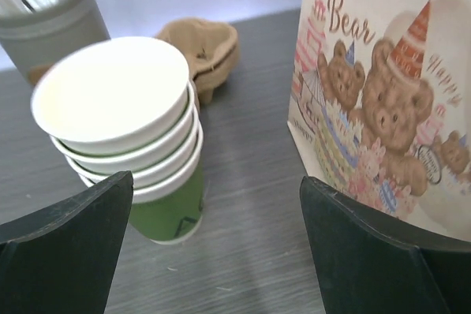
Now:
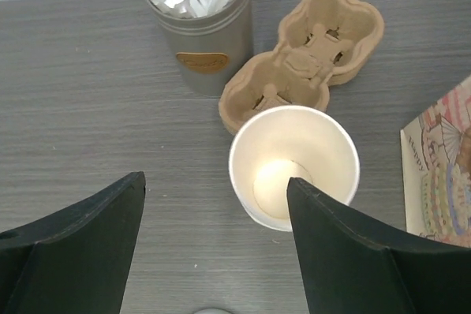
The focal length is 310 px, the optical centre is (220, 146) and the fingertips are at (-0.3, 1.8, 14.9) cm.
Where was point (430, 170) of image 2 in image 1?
[316, 132]
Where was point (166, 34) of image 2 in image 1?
[5, 47]
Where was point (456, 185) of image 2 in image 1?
[334, 120]
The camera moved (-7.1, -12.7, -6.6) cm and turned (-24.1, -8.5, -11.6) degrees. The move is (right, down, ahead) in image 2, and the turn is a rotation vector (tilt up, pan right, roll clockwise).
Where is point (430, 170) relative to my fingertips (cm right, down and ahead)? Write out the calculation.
Match in image 1: (316, 132)
Lens distortion: small
Without the rotation = (316, 132) rotated by (24.1, 8.5, 11.6) degrees = (399, 15)
Shift in y = 15 - 170 = -155 px
Pixels from centre = 15 - 146 = -131 px
Depth = (focal length · move down - pixels from centre · move ahead) / shift = (310 · (-12.7) - (-131) · (-6.6)) / (-155) = (-3937 - 864.6) / (-155) = -4801.6 / (-155) = 31.0 cm
Right of the camera ≈ 21.3 cm
Down from the camera ≈ 2.5 cm
From the fingertips = (right, down, depth) - fingertips = (21.3, 2.5, 31.0) - (-0.3, 1.8, 14.9) = (21.6, 0.7, 16.1) cm
Is that point where the fingertips would close? no
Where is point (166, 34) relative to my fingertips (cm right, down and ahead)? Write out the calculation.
Match in image 1: (5, 47)
Lens distortion: small
Without the rotation = (5, 47) rotated by (24.1, 8.5, 11.6) degrees = (59, -161)
Shift in y = -161 - 34 = -195 px
Pixels from centre = -161 - 146 = -307 px
Depth = (focal length · move down - pixels from centre · move ahead) / shift = (310 · (-12.7) - (-307) · (-6.6)) / (-195) = (-3937 - 2026.2) / (-195) = -5963.2 / (-195) = 30.6 cm
Right of the camera = (x - centre x) · depth / focal length = (166 - 220) · 30.6 / 310 = -5.3 cm
Down from the camera = (y - centre y) · depth / focal length = (34 - 146) · 30.6 / 310 = -11.1 cm
From the fingertips = (right, down, depth) - fingertips = (-5.3, -11.1, 30.6) - (-0.3, 1.8, 14.9) = (-5.0, -12.9, 15.7) cm
Is that point where the fingertips would close? no
